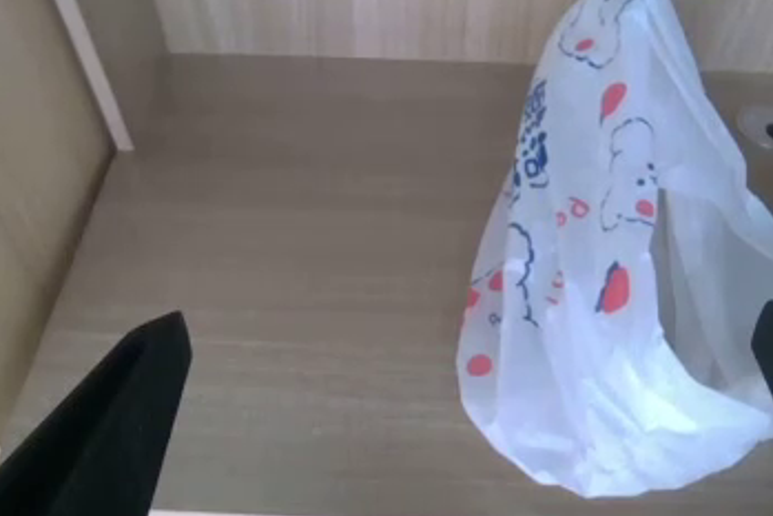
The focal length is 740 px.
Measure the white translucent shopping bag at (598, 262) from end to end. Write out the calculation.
Physical span ≈ 27.4 cm
Edges: (520, 117), (712, 472)
Apparent span = √((712 - 520)² + (472 - 117)²) = 404 px
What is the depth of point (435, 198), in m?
0.619
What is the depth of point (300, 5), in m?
0.676
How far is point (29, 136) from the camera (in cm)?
53.1
